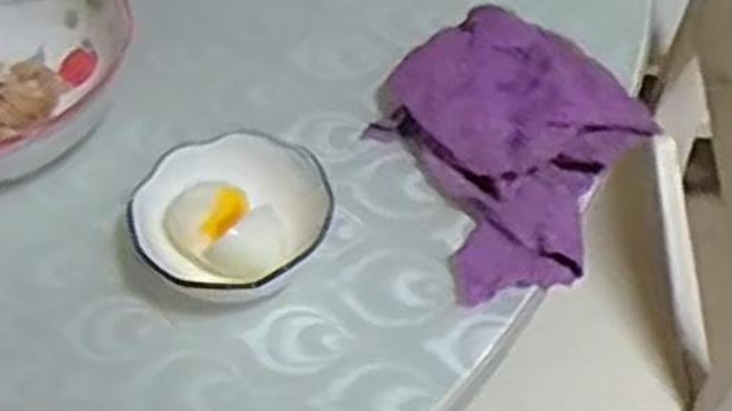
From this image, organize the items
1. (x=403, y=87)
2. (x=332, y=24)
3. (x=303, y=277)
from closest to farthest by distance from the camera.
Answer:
(x=303, y=277)
(x=403, y=87)
(x=332, y=24)

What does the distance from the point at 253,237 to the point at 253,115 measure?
0.380ft

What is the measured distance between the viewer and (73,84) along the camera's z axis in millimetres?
658

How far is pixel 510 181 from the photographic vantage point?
57.2cm

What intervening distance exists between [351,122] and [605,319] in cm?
43.1

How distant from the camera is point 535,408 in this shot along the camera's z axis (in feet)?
3.087

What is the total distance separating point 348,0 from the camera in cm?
70.5

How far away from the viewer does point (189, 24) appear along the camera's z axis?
70.6cm

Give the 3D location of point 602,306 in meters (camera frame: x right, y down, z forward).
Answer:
(0.208, 0.089, 0.977)

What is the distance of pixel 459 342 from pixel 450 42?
19.1 cm

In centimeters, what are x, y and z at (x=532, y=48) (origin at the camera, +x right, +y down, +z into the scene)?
(9.4, -8.9, 62.3)

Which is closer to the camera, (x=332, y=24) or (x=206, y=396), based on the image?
(x=206, y=396)

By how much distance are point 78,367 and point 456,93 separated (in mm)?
255

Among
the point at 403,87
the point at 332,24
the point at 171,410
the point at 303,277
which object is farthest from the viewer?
the point at 332,24

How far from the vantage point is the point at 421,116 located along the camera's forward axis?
0.612 metres

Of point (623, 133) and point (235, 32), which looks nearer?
point (623, 133)

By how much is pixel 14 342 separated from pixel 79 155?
5.10 inches

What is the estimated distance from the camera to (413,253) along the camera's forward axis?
57.4 centimetres

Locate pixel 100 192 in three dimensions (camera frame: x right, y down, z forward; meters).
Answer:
(-0.151, -0.007, 0.611)

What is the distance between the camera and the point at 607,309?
38.47 inches

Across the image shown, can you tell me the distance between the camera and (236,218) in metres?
0.545

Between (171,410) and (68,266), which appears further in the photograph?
(68,266)

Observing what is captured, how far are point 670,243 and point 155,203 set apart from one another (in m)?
0.615
